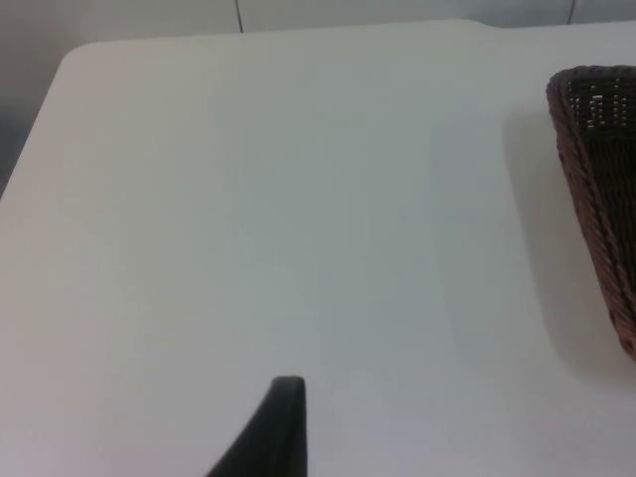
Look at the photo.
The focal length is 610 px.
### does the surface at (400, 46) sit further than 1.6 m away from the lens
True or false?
false

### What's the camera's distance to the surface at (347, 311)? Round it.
0.47 m

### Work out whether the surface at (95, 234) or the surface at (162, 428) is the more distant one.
the surface at (95, 234)

